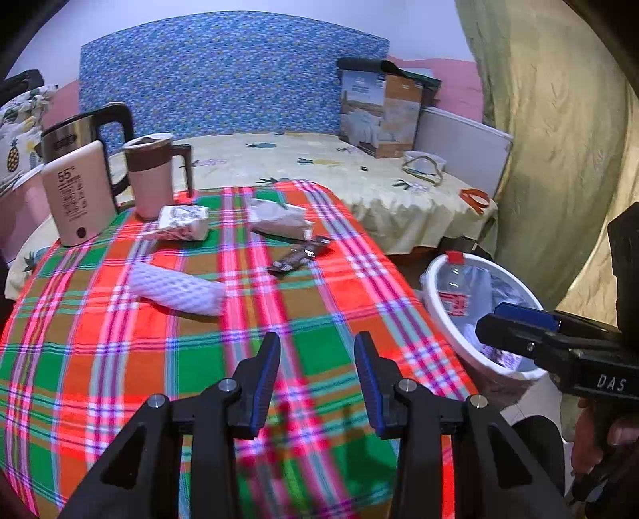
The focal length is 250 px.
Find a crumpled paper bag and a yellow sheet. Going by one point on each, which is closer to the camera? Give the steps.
Crumpled paper bag: at (280, 217), depth: about 31.0 cm
Yellow sheet: at (320, 167), depth: about 86.1 cm
Comparison: 31.0 < 86.1
Closer: crumpled paper bag
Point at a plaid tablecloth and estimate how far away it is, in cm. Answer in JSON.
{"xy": [120, 359], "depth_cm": 16.1}
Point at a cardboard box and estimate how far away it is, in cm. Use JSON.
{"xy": [380, 111], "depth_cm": 103.9}
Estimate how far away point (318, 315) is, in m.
0.24
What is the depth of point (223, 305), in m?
0.23
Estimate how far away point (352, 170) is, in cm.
88.3
